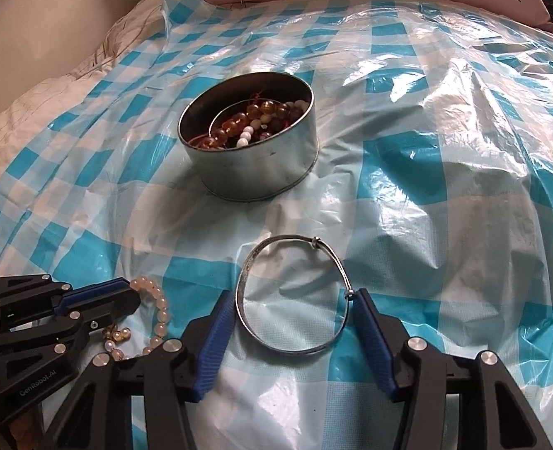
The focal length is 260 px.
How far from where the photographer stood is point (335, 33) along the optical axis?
315mm

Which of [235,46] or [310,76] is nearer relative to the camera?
[310,76]

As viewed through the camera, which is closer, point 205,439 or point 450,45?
point 205,439

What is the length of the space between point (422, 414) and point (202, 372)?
6.6 cm

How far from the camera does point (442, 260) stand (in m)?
0.110

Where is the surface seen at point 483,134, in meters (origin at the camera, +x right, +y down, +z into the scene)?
(0.131, -0.060, 0.116)

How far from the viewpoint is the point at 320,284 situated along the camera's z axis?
0.409 feet

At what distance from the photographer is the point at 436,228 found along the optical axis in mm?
118

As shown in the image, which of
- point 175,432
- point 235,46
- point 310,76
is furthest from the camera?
point 235,46

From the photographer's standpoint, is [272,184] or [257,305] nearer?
[257,305]

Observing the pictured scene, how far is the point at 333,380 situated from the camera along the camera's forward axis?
0.275 feet

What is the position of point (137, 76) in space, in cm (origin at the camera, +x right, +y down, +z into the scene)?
(-28.8, -30.0, 39.6)

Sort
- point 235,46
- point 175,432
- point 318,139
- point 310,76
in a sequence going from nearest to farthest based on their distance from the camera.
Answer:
point 175,432 → point 318,139 → point 310,76 → point 235,46

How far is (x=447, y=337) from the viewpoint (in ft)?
0.310

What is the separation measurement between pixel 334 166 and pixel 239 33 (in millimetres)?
488

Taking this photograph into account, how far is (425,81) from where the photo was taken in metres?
0.167

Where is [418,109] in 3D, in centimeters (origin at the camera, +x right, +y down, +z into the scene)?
(9.9, -8.4, 14.9)

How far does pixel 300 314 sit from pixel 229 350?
0.038 m

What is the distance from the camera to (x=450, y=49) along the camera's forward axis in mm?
189

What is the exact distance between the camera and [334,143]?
0.585 feet

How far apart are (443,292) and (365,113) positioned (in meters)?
0.137

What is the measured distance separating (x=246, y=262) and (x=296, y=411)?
81mm

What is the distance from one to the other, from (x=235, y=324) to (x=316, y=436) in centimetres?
6.5
